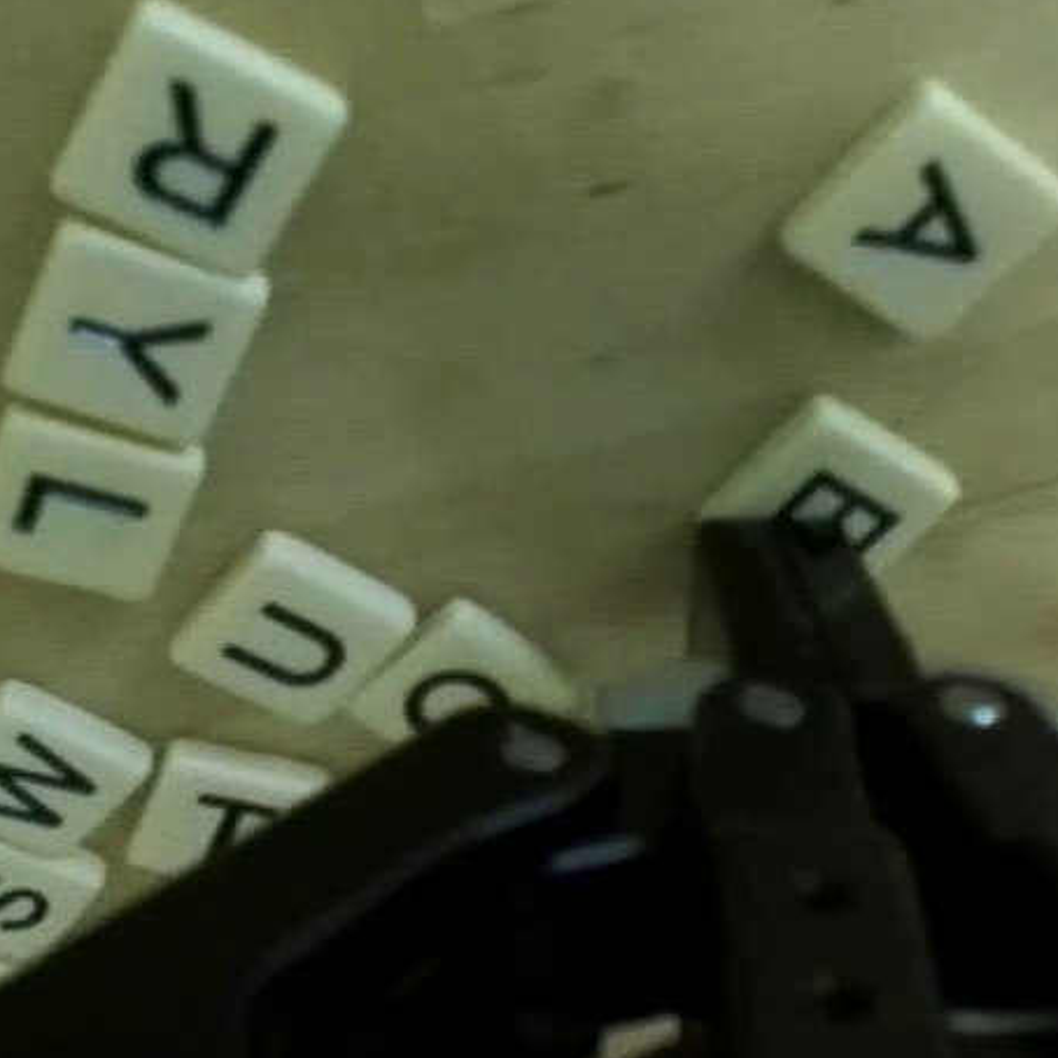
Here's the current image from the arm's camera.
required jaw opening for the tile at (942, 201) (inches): 0.7
